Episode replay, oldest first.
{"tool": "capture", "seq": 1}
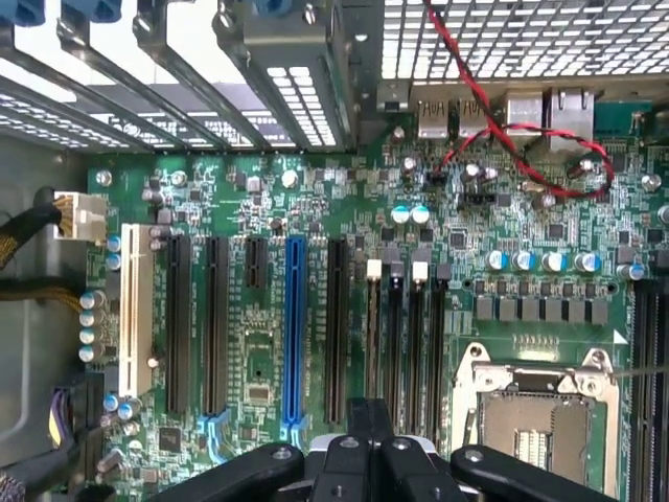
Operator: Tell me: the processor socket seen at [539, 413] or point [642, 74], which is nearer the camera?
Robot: Point [642, 74].
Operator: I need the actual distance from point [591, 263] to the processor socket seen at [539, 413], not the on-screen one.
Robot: 7.5 cm.
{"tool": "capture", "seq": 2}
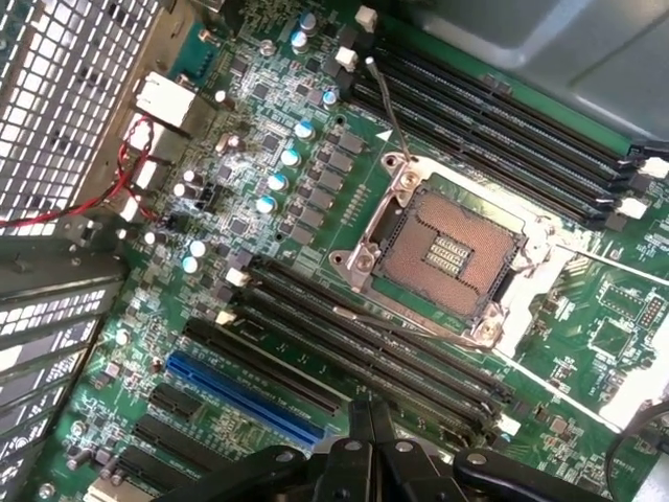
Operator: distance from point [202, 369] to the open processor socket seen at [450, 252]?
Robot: 14.1 cm.
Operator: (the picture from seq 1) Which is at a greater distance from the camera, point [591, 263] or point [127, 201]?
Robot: Point [127, 201].
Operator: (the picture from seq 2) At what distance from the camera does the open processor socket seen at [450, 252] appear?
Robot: 20.8 cm.
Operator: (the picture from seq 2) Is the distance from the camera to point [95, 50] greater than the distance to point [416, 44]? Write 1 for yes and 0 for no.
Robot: 0
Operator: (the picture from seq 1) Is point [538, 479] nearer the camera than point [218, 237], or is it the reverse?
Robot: Point [538, 479].
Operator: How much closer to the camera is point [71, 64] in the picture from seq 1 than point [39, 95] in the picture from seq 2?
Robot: 2.6 cm.
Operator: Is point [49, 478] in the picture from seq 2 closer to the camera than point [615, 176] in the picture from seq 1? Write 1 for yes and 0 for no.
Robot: 0
